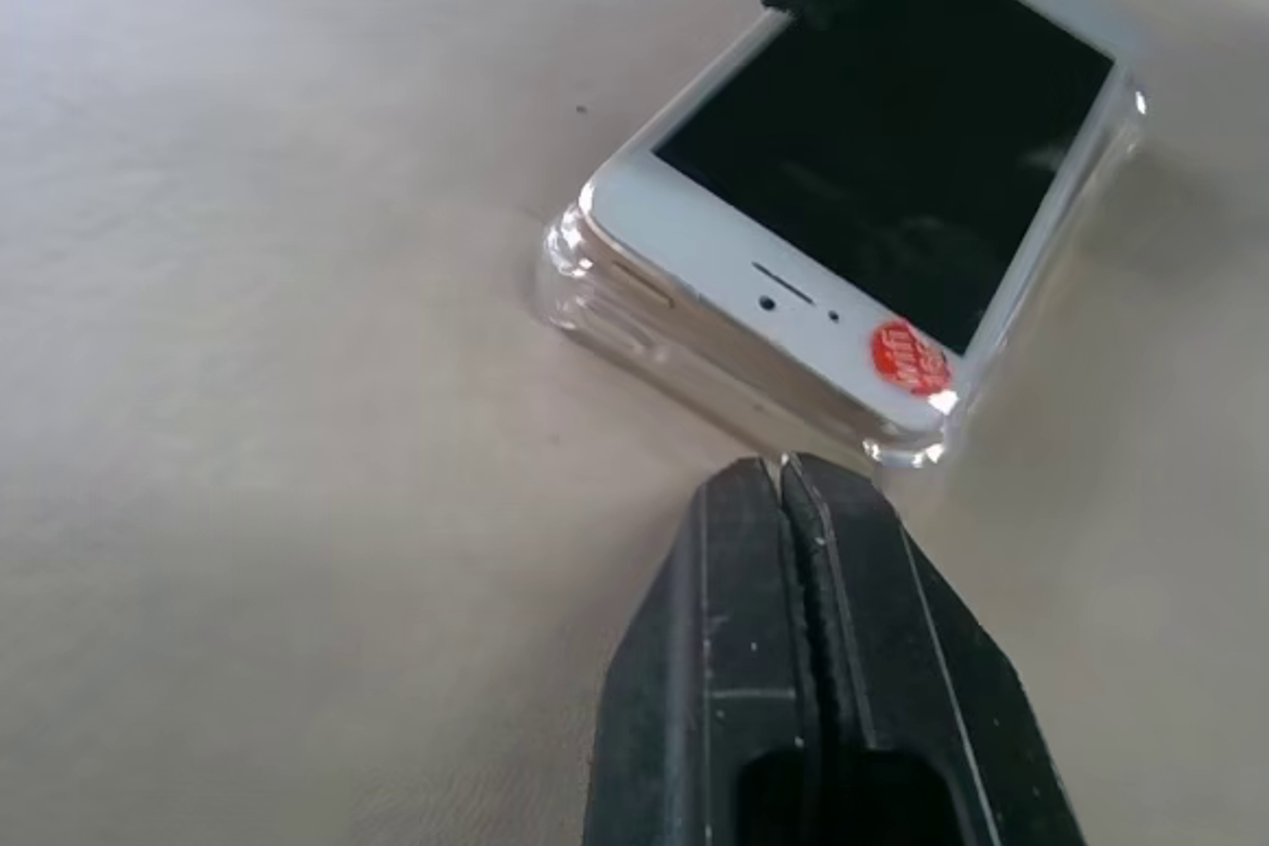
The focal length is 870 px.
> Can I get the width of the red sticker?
0.5 in
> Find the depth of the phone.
5.0 in
